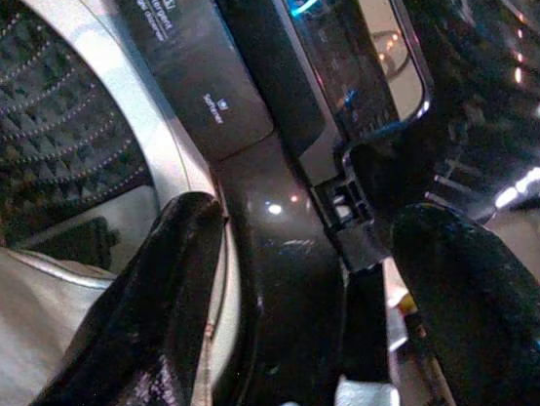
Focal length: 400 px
Q1. Estimate how far from the lens the spot at (519, 290) is.
(A) 0.12 meters
(B) 0.06 meters
A1. B

Q2. Of the spot at (526, 313) and the spot at (361, 161), which one is farther from the camera?
(A) the spot at (526, 313)
(B) the spot at (361, 161)
A2. B

Q3. Given the spot at (320, 57) and the spot at (222, 365), return the one farther from the camera.
(A) the spot at (320, 57)
(B) the spot at (222, 365)
A3. B

Q4. From where this photo was taken, how far away is the spot at (349, 155)?
(A) 0.57 meters
(B) 0.28 meters
A4. B

Q5. need distance the spot at (349, 155) to the spot at (361, 161)
A5. 0.01 meters

